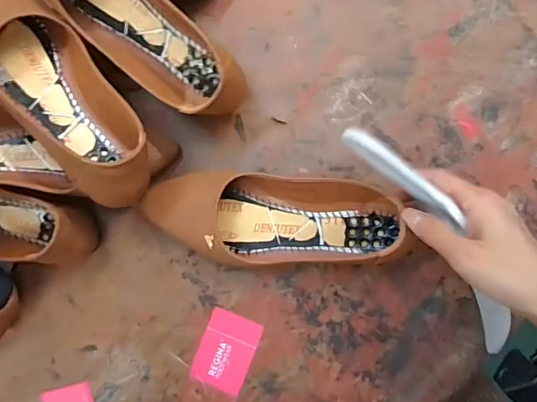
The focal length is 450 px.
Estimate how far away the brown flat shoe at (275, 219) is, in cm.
40.7
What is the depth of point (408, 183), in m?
0.320
